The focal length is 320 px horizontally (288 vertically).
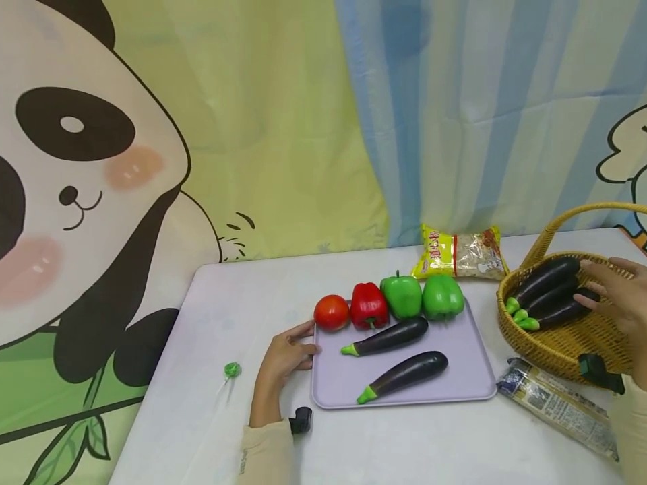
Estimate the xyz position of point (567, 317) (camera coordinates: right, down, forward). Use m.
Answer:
(0.445, 0.153, 0.538)

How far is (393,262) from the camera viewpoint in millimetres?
700

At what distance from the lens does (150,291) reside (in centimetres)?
63.7

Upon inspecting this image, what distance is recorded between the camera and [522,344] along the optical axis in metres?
0.48

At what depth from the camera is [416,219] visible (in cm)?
68.2

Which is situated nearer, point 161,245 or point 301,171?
point 301,171

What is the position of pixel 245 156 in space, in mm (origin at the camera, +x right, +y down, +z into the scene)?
(-136, -168, 571)

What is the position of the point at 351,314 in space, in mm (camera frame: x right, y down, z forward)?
(53, 147, 580)

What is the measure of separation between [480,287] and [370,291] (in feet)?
0.75

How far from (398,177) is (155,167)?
445 millimetres

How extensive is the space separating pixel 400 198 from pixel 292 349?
1.214 feet

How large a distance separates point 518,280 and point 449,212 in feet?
0.67

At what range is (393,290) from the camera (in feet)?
1.83

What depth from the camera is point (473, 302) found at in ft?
1.93

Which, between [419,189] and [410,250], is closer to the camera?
[419,189]

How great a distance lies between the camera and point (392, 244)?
726mm

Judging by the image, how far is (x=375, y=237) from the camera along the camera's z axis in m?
0.71

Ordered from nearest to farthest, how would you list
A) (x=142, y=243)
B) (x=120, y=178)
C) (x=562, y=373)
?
(x=562, y=373) < (x=120, y=178) < (x=142, y=243)

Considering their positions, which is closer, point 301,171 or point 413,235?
point 301,171

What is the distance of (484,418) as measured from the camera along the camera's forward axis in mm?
443

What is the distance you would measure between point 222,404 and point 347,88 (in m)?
0.60

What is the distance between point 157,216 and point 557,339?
0.78 metres

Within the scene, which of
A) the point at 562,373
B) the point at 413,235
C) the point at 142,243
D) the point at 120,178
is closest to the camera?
the point at 562,373
